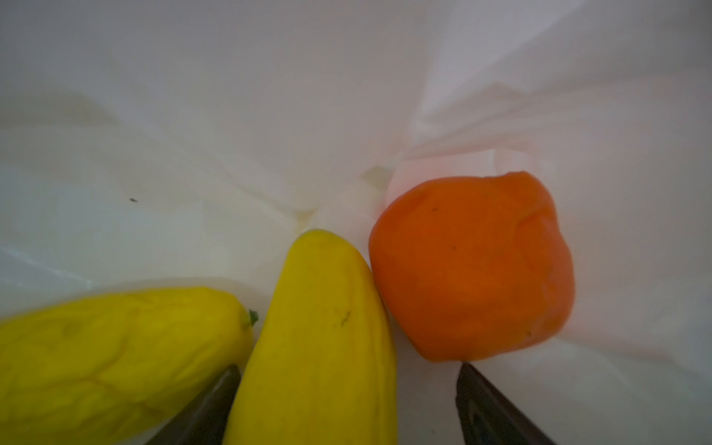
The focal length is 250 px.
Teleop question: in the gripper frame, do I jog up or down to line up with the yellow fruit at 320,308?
Up.

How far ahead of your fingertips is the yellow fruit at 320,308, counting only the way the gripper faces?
About 7 mm.

